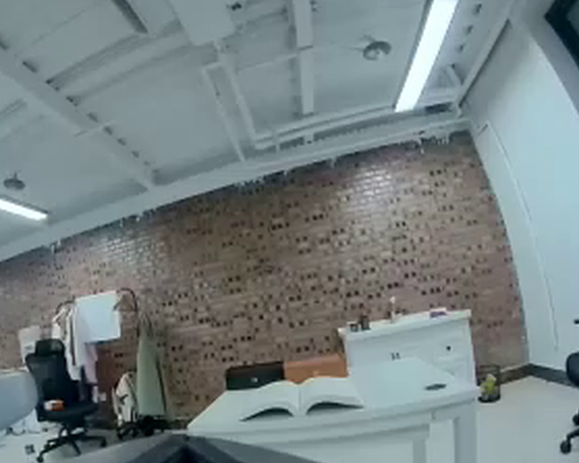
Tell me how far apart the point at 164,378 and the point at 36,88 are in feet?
9.249

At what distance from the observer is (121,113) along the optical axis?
2.261m

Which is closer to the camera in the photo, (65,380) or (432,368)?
(432,368)

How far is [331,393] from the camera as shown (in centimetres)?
77.2

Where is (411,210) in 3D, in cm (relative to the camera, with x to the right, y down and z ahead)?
(114.5, -20.5, 305.3)

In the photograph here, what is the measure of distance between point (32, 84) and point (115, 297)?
1.940 meters

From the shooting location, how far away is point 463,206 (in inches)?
119.79

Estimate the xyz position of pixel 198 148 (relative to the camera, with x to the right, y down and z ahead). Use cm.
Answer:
(-90.4, -87.9, 315.2)

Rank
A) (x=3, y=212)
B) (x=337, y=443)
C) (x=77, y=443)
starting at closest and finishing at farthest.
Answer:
(x=337, y=443), (x=77, y=443), (x=3, y=212)

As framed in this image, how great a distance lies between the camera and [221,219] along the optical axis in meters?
3.134

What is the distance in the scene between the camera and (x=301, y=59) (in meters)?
2.177

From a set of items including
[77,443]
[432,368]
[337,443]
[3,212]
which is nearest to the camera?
[337,443]

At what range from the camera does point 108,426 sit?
8.257ft

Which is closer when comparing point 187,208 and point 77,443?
point 77,443

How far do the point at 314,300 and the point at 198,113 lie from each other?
1963 millimetres

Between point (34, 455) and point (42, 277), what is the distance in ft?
7.377

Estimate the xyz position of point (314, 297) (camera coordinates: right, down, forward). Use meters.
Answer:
(0.239, 0.598, 2.900)

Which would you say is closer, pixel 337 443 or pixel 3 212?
pixel 337 443

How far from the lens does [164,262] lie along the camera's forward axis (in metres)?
3.057

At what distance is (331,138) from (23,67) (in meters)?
2.680

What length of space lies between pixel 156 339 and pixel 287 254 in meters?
1.585

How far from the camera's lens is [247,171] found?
3203 mm

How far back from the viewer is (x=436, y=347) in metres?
2.337
